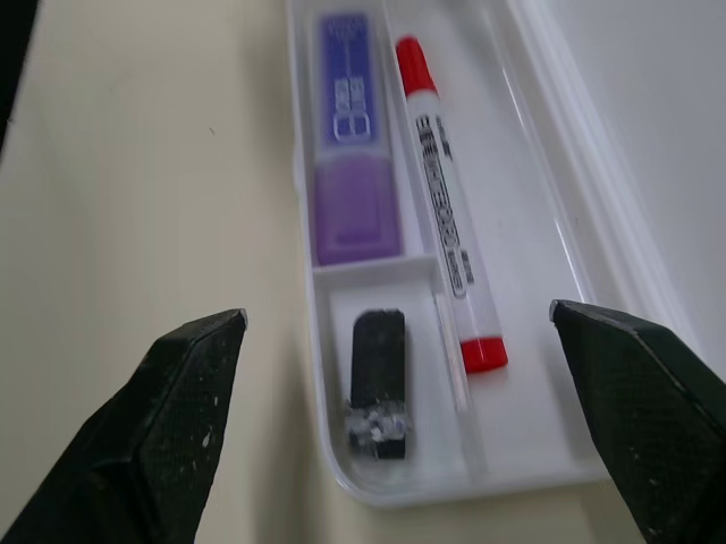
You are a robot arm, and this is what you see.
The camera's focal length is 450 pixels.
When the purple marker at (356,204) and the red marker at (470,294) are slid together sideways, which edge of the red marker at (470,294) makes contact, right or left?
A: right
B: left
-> B: left
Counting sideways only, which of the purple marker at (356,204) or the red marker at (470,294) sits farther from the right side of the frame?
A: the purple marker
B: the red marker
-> A: the purple marker
